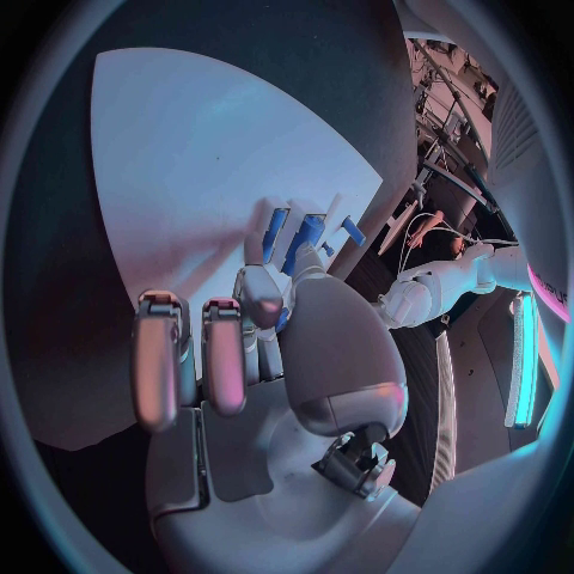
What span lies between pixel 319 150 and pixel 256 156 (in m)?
0.062

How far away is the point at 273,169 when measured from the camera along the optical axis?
104mm

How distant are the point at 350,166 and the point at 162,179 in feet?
0.619

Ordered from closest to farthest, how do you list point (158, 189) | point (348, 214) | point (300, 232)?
1. point (158, 189)
2. point (300, 232)
3. point (348, 214)

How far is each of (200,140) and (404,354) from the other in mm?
2102

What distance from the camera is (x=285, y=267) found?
0.169 m

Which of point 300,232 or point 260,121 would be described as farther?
point 300,232

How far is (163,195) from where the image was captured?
67mm

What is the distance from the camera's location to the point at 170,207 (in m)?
0.074

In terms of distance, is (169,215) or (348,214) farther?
(348,214)

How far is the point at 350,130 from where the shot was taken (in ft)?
0.404

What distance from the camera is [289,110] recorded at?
79 mm

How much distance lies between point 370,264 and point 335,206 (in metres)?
2.173

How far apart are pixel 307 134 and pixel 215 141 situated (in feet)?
0.229

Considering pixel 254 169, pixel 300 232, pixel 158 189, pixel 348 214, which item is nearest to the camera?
pixel 158 189

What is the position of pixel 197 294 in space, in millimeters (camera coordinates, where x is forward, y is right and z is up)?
(137, -78, -6)

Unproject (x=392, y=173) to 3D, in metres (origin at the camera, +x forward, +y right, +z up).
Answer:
(0.281, 0.249, 0.204)

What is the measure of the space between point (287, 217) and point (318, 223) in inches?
1.23

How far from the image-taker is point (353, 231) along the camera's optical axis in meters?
0.227

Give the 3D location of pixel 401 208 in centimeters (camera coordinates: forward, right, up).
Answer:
(126.8, 117.1, 61.6)

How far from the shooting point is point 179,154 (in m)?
0.060

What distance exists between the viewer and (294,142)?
3.89 inches

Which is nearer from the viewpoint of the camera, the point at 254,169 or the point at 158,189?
the point at 158,189
